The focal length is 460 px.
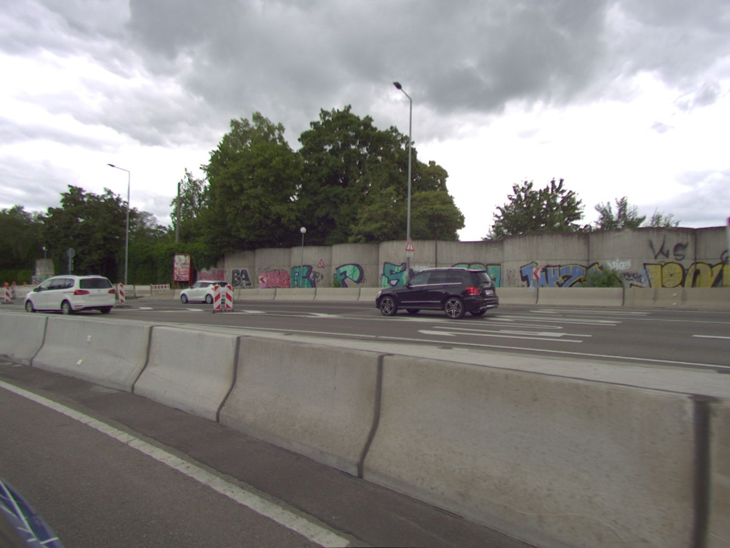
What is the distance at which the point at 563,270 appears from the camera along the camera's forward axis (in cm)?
2449

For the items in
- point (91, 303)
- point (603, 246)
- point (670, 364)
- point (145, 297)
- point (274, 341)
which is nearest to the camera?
point (670, 364)

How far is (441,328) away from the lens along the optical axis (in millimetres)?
12193

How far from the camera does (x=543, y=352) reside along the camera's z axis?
8.18 m

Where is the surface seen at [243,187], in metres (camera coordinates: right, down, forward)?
(-10.03, -6.96, 37.74)

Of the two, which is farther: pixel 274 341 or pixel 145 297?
pixel 145 297

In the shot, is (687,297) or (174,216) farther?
(174,216)

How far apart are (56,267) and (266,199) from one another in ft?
99.0

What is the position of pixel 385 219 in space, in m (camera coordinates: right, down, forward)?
(1.47, -3.85, 32.99)

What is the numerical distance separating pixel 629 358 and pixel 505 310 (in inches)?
243

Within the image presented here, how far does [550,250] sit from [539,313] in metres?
9.32

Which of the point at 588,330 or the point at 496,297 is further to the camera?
the point at 496,297

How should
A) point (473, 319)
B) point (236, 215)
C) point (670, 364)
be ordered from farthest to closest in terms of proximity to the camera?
point (236, 215), point (473, 319), point (670, 364)

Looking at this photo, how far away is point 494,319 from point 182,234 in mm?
52861

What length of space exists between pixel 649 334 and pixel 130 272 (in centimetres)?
4982

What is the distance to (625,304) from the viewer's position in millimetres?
17906

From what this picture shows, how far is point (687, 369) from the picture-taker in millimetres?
6574

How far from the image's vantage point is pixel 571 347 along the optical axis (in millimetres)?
8667

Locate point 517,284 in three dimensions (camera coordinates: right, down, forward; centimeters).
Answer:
(453, 30, 1347)

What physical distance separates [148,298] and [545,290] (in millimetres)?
31192

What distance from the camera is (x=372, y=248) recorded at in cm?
3359

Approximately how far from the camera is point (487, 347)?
8.96m

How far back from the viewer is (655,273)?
2197cm
